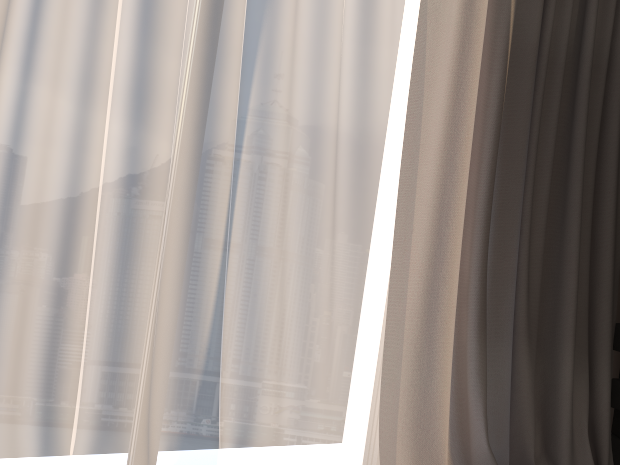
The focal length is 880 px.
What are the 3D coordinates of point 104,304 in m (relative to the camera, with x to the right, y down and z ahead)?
(-0.55, 0.19, 2.41)

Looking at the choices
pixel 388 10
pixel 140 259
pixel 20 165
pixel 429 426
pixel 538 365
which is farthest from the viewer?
pixel 538 365

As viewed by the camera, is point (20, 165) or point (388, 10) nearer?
point (20, 165)

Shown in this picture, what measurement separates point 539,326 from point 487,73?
3.01 feet

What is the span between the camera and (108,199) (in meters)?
2.39

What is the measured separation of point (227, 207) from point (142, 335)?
41cm

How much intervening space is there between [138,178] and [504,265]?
126 cm

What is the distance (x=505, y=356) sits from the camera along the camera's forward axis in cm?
291

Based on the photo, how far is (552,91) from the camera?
2999 mm

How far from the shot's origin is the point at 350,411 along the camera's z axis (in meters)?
2.83

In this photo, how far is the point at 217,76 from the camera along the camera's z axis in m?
2.41

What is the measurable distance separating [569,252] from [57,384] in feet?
5.59

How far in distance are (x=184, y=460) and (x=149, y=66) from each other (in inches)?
43.1

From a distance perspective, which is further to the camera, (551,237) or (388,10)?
(551,237)

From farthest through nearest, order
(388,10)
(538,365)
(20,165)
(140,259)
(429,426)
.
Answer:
1. (538,365)
2. (429,426)
3. (388,10)
4. (140,259)
5. (20,165)

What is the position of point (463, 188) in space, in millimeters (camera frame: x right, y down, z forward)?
(492, -141, 2793)

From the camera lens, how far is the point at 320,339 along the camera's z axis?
2.70m

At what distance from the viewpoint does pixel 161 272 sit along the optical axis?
2464 mm

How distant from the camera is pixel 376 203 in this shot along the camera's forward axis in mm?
2745

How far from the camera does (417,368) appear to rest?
2.85m

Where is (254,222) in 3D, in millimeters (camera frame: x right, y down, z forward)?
(-160, -30, 2565)

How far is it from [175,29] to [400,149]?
0.85 metres

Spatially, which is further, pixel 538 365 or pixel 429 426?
pixel 538 365
